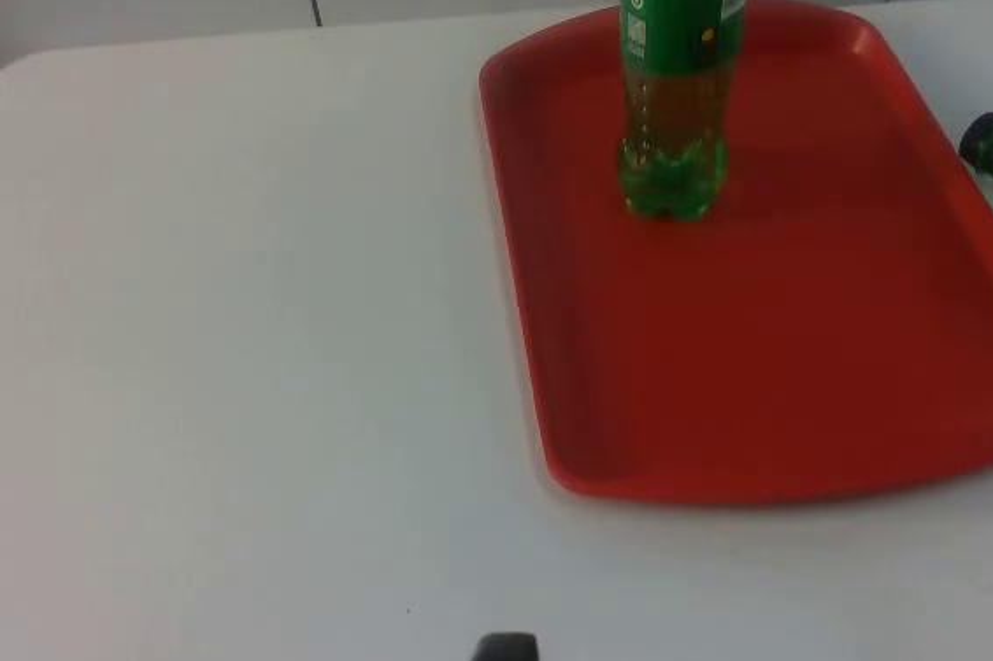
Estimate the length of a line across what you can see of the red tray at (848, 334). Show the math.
Real size ≈ 25.7 cm
Edges: (517, 290), (989, 207)
Size in the image = √((989 − 517)² + (290 − 207)²) = 479 px
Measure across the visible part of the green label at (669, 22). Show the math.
Real size ≈ 5.6 cm
Edges: (621, 22), (742, 22)
Size in the image = 742 − 621 = 121 px
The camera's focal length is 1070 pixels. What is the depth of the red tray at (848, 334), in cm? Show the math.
Depth = focal length × real size / size in the image = 1070 × 25.7 / 479 = 57.4 cm
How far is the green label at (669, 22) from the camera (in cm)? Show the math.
Depth = focal length × real size / size in the image = 1070 × 5.6 / 121 = 49.5 cm
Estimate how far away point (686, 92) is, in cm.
52.3
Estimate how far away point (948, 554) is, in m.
0.454
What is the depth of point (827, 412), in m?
0.500
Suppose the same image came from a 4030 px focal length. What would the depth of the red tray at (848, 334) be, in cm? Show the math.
Depth = focal length × real size / size in the image = 4030 × 25.7 / 479 = 216.2 cm
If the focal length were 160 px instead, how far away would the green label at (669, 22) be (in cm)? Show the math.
Depth = focal length × real size / size in the image = 160 × 5.6 / 121 = 7.4 cm
